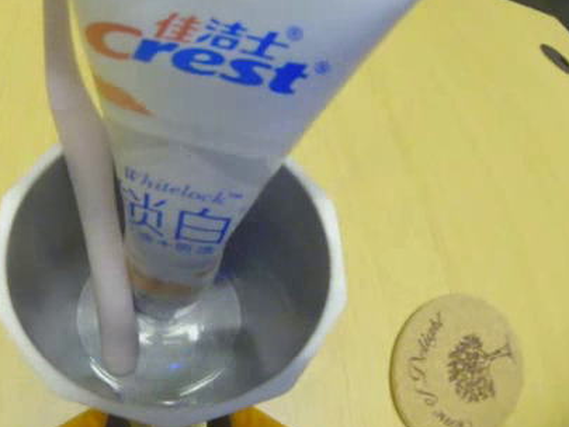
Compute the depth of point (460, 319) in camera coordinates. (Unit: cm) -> 24.7 cm
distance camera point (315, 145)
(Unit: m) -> 0.284 m
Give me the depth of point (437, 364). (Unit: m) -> 0.228 m
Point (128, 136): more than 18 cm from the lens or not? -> nope
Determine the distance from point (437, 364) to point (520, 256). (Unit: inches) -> 4.7 in
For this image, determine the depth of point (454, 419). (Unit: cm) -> 21.5 cm
